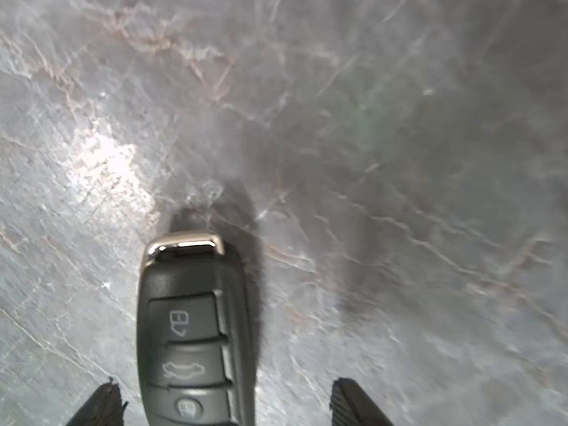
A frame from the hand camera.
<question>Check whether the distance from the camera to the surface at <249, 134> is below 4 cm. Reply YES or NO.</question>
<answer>NO.</answer>
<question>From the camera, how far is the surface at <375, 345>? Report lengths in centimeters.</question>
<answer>11.8 cm.</answer>
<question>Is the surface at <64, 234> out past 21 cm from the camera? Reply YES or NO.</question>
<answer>NO.</answer>
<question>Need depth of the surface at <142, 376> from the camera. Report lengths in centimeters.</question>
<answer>9.7 cm.</answer>
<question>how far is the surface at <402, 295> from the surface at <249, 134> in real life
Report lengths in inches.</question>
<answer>2.5 in.</answer>
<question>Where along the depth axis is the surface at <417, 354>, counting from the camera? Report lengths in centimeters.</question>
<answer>12.1 cm.</answer>
